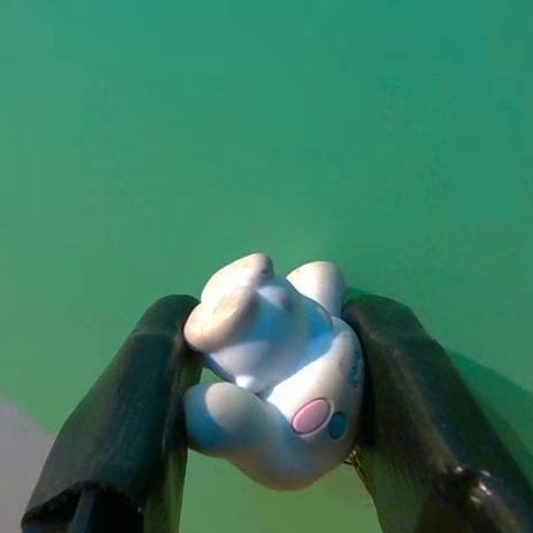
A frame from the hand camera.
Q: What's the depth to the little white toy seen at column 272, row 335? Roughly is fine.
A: Approximately 77 millimeters.
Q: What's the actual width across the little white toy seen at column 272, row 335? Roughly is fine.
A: Approximately 25 millimeters.
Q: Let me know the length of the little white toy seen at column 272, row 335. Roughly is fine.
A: Approximately 36 millimeters.
